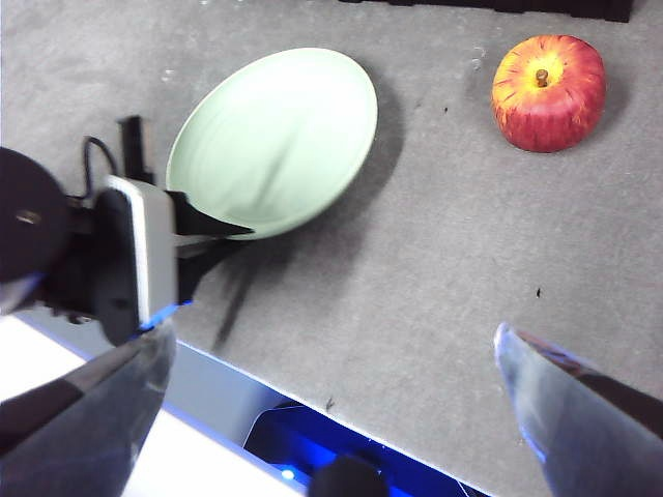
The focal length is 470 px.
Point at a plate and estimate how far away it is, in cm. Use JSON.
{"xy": [281, 136], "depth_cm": 43.2}
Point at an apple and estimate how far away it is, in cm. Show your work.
Location: (548, 92)
Edge pixels: (549, 34), (549, 152)
Apparent span = 152 - 34 = 118 px
Physical span ≈ 7.4 cm
Distance from the camera = focal length · physical span / apparent span = 470 · 7.4 / 118 = 29.5 cm
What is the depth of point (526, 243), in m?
0.32
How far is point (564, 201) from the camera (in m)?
0.32
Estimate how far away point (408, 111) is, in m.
0.39
